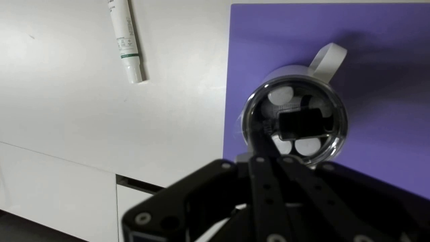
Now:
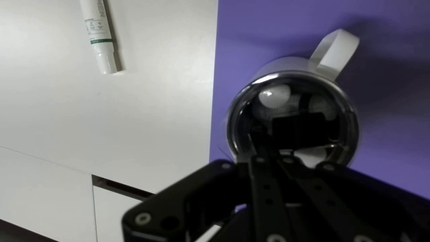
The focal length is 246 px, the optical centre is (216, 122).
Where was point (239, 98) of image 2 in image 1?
[251, 99]
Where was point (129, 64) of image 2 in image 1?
[152, 74]
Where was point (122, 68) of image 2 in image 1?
[146, 78]
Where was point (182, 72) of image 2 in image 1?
[199, 80]
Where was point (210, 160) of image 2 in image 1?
[224, 158]
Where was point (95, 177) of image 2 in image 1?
[118, 176]
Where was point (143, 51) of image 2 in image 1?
[165, 63]
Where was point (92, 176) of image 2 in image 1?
[116, 175]
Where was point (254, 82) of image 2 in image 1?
[263, 85]
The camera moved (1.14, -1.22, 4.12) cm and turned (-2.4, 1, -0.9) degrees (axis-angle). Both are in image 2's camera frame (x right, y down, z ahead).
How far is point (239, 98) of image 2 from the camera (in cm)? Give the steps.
In image 1: (251, 99)
Lens distortion: small
Corrected for the turn = (251, 99) rotated by (2.4, -1, 0.9) degrees = (247, 89)
Shift in y = 89 - 98 = -9 px, too small to triangulate
Depth ≈ 16.8 cm
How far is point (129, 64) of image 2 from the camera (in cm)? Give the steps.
In image 1: (152, 74)
Lens distortion: small
Corrected for the turn = (152, 74) rotated by (2.4, -1, 0.9) degrees = (148, 62)
Shift in x = 148 - 129 = 19 px
Pixels from centre = 148 - 216 = -68 px
Depth = (focal length · move right - pixels from centre · move ahead) / shift = (246 · 1.14 - (-68) · 4.12) / 19 = (280.44 - (-280.16)) / 19 = 560.6 / 19 = 29.5 cm
